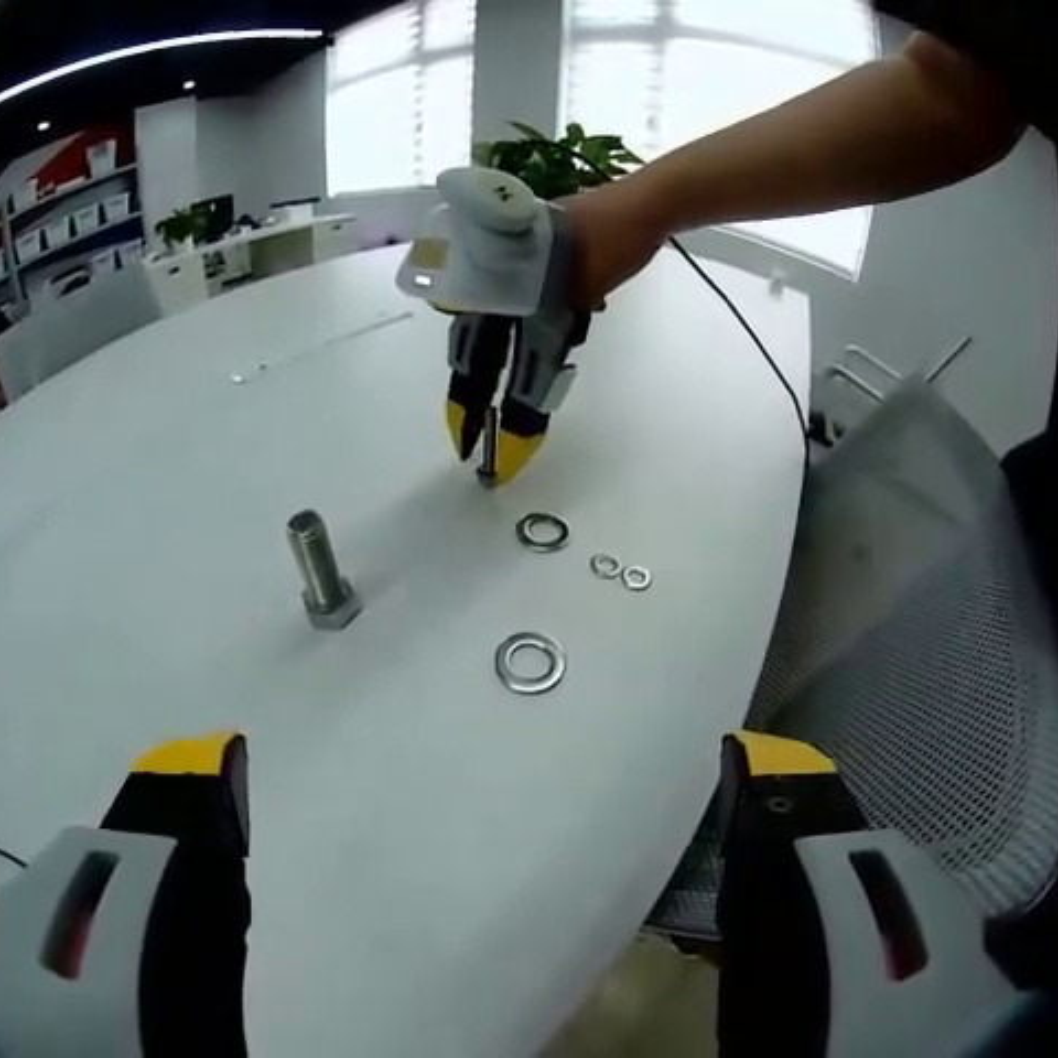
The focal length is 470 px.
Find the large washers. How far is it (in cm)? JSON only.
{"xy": [532, 657], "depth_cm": 23.7}
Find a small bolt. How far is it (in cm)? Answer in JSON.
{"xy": [490, 457], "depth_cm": 32.8}
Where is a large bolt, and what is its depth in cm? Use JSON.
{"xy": [325, 565], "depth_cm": 22.5}
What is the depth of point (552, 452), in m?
0.38
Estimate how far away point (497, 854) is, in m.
0.16
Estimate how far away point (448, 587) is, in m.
0.27
